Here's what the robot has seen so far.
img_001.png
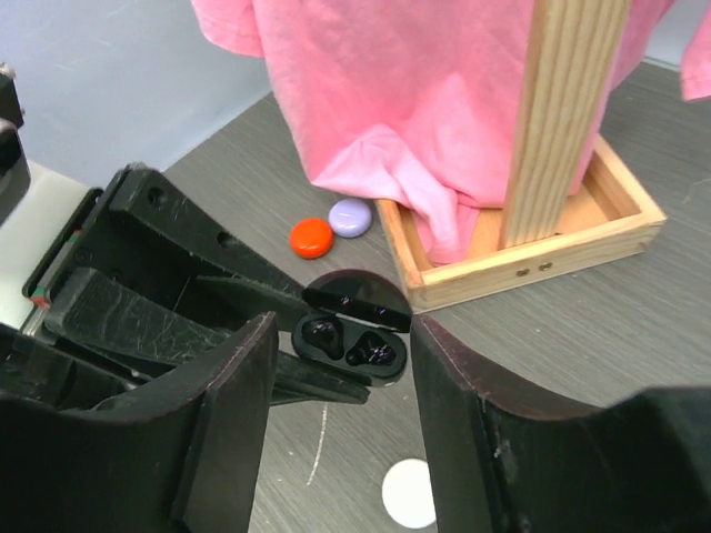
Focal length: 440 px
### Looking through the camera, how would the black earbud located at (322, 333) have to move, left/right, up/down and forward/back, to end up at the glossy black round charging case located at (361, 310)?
Right: 15 mm, up: 9 mm, back: 1 mm

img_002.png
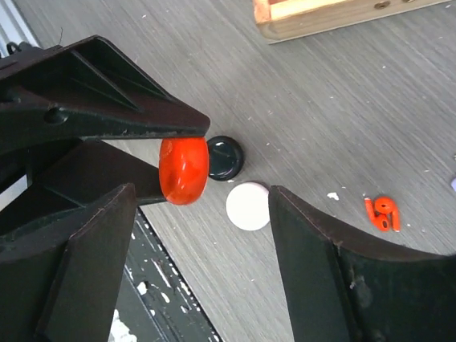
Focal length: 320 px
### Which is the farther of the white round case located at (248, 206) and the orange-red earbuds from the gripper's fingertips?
The orange-red earbuds

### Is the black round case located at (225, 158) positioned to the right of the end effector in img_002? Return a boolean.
True

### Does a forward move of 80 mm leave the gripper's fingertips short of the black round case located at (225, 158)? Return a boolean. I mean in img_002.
True

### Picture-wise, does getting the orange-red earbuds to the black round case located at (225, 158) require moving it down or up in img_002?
Up

